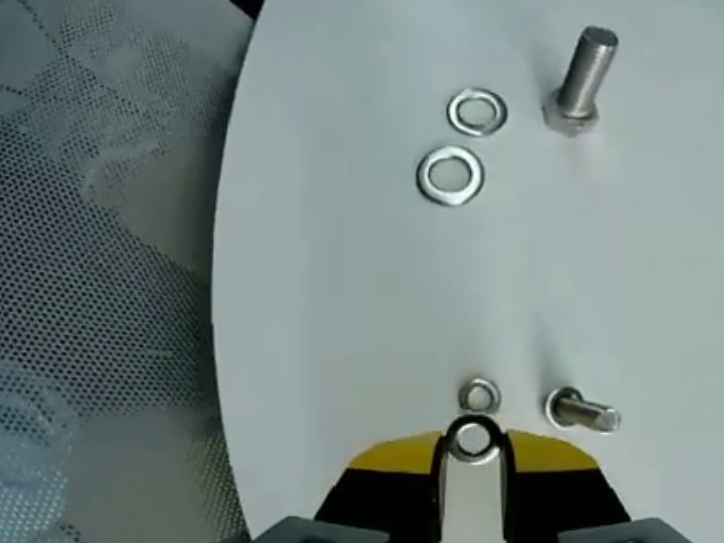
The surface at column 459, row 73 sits 8 inches from the camera.
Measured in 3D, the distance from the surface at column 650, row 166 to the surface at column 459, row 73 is 5 inches.
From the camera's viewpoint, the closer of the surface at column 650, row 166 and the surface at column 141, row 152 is the surface at column 650, row 166.
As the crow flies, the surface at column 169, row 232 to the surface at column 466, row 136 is 8 inches.
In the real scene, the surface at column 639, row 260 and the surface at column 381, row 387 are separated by 6 inches, point to point.
